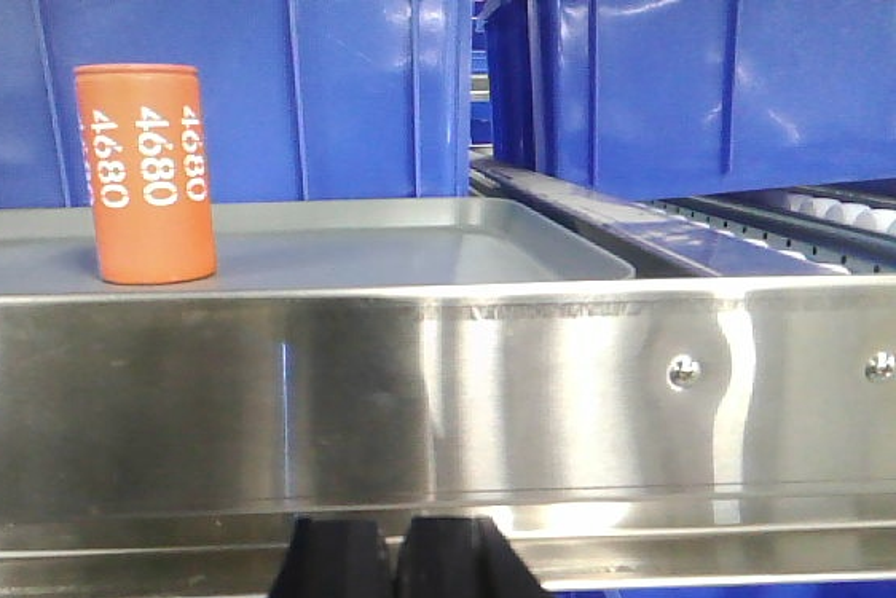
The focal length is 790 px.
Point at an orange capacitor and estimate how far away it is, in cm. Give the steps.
Location: (142, 131)
Edges: (88, 178), (207, 165)
Span in pixels = √((207 − 88)² + (178 − 165)²) = 120 px
True span ≈ 4.5 cm
Distance from the camera = focal length × true span ÷ span in pixels = 790 × 4.5 ÷ 120 = 29.6 cm
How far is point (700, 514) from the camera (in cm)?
23.9
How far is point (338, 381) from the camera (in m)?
0.221
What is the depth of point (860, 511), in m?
0.237
